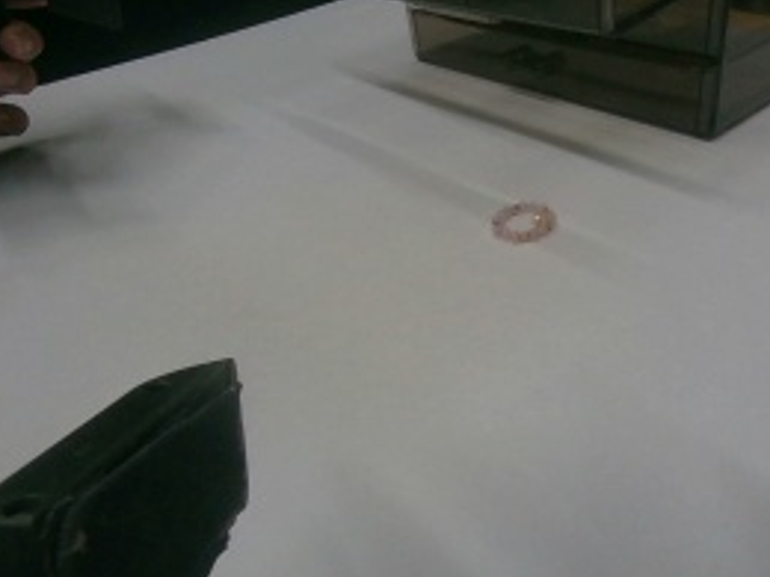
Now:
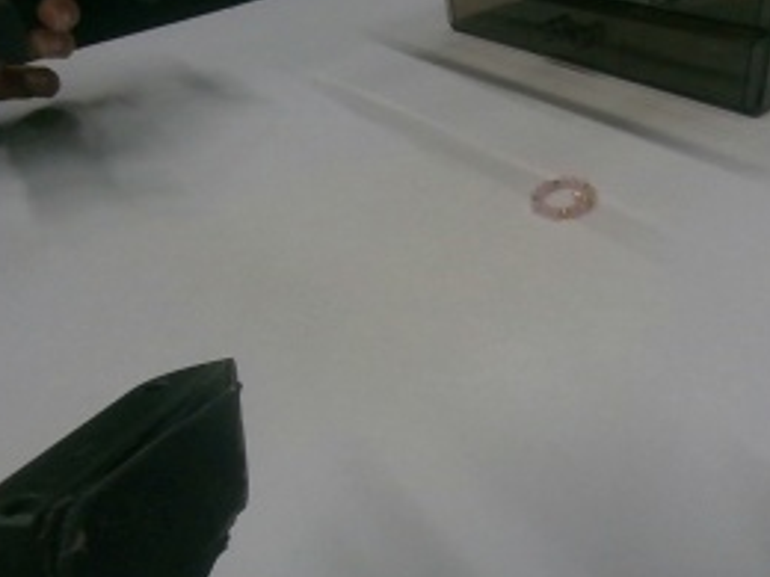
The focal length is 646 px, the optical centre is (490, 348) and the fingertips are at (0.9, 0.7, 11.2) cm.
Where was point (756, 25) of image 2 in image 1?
[705, 53]
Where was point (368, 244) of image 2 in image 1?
[333, 269]
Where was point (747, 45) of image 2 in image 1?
[699, 72]
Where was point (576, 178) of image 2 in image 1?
[536, 203]
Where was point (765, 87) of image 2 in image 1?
[717, 112]
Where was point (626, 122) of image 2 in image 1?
[584, 148]
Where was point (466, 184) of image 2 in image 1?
[429, 210]
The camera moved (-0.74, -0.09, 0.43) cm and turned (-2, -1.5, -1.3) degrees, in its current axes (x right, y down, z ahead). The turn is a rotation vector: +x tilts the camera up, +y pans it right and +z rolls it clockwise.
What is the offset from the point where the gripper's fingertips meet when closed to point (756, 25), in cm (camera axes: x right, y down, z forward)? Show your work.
In image 1: (705, 53)
Lens distortion: small
With the camera's turn undone = (705, 53) rotated by (2, 1.5, 1.3) degrees = (735, 28)
Shift in x = 735 - 756 = -21 px
Pixels from centre = 735 - 490 = 245 px
Depth = (focal length * move right - pixels from centre * move ahead) / shift = (646 * (-0.74) - 245 * 0.43) / (-21) = (-478.04 - 105.35) / (-21) = -583.39 / (-21) = 27.8 cm
Right of the camera ≈ 11.6 cm
Down from the camera ≈ -14.1 cm
Offset = (right, down, depth) - fingertips = (11.6, -14.1, 27.8) - (0.9, 0.7, 11.2) = (10.7, -14.8, 16.6) cm
Between the fingers? no
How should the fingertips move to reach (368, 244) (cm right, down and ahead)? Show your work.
In image 1: (333, 269)
Lens distortion: small
With the camera's turn undone = (333, 269) rotated by (2, 1.5, 1.3) degrees = (352, 243)
Shift in x = 352 - 368 = -16 px
Pixels from centre = 352 - 490 = -138 px
Depth = (focal length * move right - pixels from centre * move ahead) / shift = (646 * (-0.74) - (-138) * 0.43) / (-16) = (-478.04 - (-59.34)) / (-16) = -418.7 / (-16) = 26.2 cm
Right of the camera = (x - centre x) * depth / focal length = (368 - 490) * 26.2 / 646 = -4.9 cm
Down from the camera = (y - centre y) * depth / focal length = (244 - 348) * 26.2 / 646 = -4.2 cm
Offset = (right, down, depth) - fingertips = (-4.9, -4.2, 26.2) - (0.9, 0.7, 11.2) = (-5.8, -4.9, 15.0) cm
Between the fingers? no
